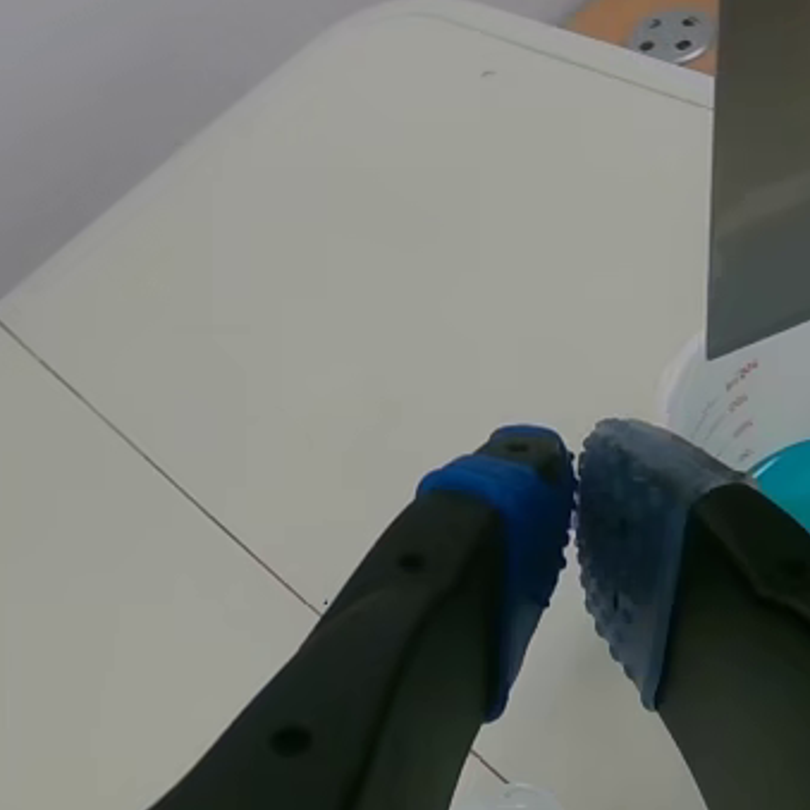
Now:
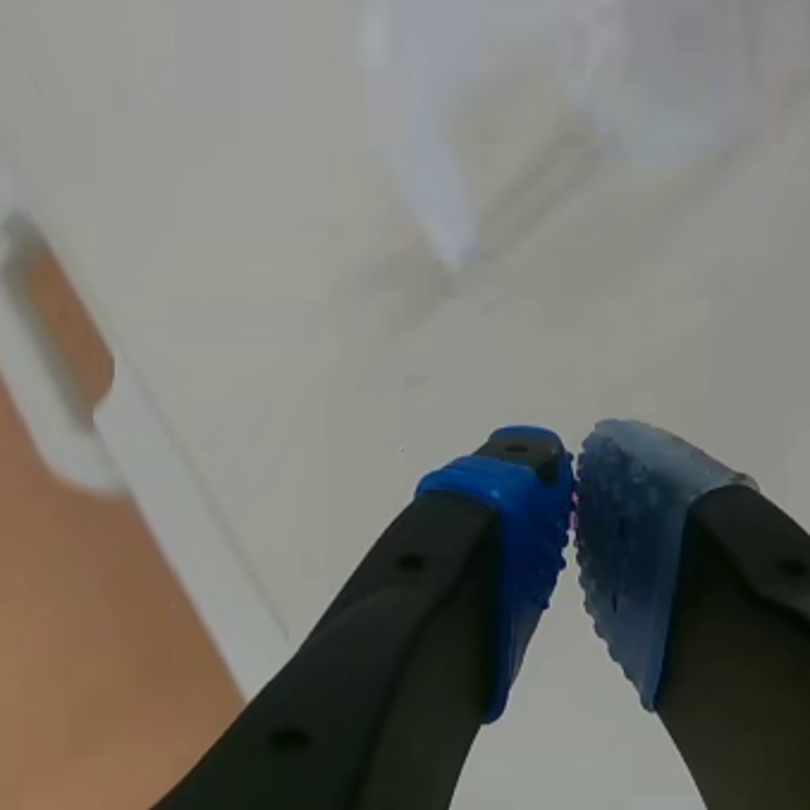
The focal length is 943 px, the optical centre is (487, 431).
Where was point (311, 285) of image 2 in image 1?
out of view
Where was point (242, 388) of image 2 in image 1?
out of view
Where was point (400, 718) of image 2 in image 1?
on the gripper
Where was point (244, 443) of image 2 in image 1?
out of view
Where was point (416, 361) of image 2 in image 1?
out of view
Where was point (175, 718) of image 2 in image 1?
out of view
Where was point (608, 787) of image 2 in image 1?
out of view
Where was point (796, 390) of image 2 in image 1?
out of view
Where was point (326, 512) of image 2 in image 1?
out of view
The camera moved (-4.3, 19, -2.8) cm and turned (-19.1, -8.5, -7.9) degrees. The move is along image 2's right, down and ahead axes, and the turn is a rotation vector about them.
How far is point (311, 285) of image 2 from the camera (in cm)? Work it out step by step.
Same point in image 1: out of view, so can't triangulate
Estimated depth ≈ 31.3 cm
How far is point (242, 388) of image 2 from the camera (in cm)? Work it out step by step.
Same point in image 1: out of view, so can't triangulate
Estimated depth ≈ 30.7 cm
